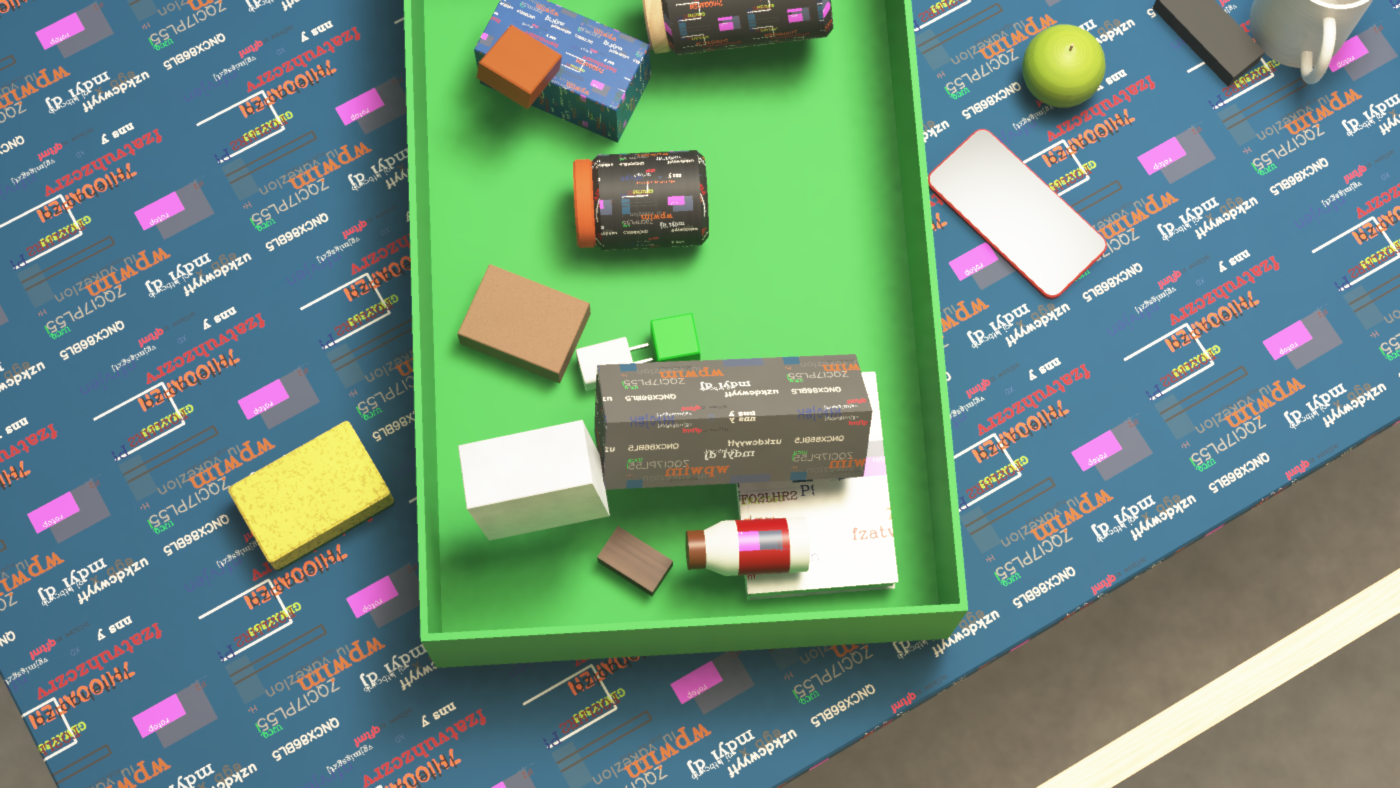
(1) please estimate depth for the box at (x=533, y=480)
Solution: 164cm.
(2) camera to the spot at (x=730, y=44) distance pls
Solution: 184cm.
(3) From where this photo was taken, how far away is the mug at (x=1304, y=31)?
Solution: 186cm.
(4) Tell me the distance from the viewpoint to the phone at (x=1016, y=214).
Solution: 187cm.
